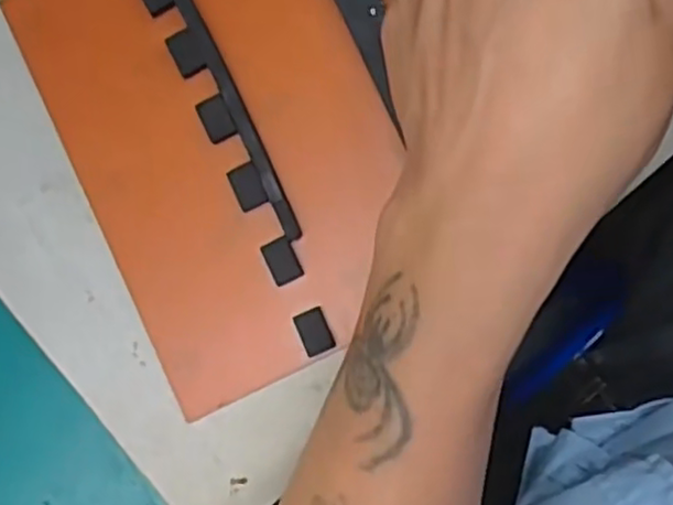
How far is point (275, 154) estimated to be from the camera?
267mm

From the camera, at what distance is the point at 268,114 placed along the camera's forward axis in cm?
26.8

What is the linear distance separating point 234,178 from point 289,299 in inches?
1.85

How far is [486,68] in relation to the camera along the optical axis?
192 millimetres

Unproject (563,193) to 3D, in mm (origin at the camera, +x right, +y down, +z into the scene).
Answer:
(57, -15, 186)

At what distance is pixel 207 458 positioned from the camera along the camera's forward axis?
26.5 centimetres

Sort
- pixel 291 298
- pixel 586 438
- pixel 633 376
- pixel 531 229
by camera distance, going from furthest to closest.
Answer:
pixel 633 376 → pixel 586 438 → pixel 291 298 → pixel 531 229

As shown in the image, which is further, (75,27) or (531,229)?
(75,27)

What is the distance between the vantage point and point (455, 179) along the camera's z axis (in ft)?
0.640

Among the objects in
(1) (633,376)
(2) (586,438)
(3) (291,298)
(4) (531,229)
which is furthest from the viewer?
(1) (633,376)

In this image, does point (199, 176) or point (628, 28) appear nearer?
point (628, 28)

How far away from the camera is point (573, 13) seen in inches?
7.33

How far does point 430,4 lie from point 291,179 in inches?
3.20

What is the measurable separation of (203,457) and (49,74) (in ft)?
0.494

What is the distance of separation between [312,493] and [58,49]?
0.606ft

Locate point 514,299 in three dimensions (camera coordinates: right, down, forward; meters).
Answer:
(0.045, 0.012, 0.188)

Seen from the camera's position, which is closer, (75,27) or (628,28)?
(628,28)

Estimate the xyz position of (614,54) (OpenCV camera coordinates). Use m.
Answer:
(0.070, -0.050, 0.187)

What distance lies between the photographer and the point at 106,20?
278 millimetres

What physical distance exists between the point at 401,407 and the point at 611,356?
12.02 inches

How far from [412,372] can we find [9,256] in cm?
16.3

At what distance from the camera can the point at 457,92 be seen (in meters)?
0.199

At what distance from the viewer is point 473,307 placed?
0.190 m
